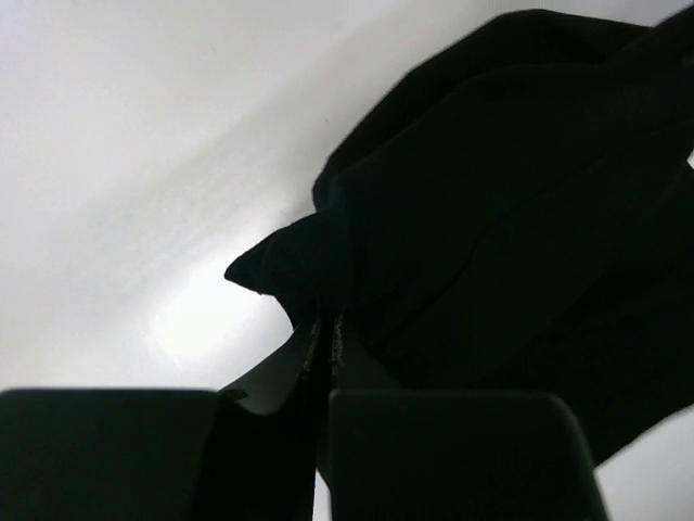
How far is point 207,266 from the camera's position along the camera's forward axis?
0.914 feet

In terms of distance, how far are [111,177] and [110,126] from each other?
31mm

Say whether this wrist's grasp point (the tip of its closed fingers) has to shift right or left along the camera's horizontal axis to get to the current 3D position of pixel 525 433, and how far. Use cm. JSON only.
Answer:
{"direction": "right", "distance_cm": 1.9}

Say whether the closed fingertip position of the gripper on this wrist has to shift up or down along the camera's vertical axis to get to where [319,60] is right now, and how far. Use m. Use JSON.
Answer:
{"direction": "up", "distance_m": 0.144}

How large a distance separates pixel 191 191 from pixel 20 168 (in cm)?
10.6

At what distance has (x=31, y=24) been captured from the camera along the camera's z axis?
0.25 m

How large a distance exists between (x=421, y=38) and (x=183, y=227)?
0.19m

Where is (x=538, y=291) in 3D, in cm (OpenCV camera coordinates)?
(12.3, 1.7, 27.2)

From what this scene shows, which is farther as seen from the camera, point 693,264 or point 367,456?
point 693,264

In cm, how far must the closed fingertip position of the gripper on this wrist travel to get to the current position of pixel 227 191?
15.6

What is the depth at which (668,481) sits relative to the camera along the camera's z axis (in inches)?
12.61

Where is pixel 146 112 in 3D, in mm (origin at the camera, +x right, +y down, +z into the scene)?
(-125, -95, 263)

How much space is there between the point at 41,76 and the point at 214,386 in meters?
0.22

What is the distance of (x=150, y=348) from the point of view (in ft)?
0.93

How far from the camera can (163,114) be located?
0.867ft

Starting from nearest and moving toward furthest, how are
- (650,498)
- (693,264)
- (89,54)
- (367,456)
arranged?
(367,456) → (89,54) → (693,264) → (650,498)

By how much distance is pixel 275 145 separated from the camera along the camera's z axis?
271 mm

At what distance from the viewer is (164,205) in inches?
10.70

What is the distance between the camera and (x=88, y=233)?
0.27 meters

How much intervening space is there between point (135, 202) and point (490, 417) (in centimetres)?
28.4

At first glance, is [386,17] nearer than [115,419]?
No

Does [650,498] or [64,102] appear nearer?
[64,102]

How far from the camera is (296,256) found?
0.436ft

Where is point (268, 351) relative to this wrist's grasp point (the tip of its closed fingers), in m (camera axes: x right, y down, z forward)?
(-0.047, 0.042, 0.139)

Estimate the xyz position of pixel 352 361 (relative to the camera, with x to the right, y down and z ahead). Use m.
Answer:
(0.001, 0.022, 0.095)

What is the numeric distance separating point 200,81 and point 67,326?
18.1 cm

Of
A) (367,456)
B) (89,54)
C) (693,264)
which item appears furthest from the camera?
(693,264)
